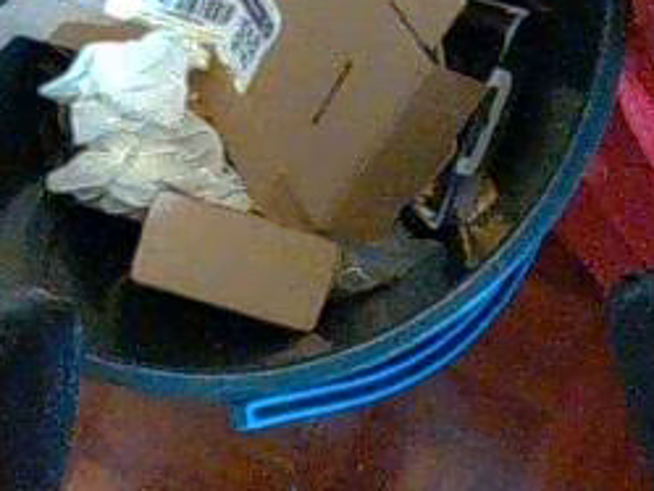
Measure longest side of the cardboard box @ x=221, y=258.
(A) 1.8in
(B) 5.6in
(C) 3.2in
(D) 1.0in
(C)
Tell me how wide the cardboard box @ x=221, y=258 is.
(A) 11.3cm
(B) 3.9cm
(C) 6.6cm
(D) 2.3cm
(B)
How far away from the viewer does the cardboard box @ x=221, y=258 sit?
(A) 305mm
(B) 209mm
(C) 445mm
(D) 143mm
(C)
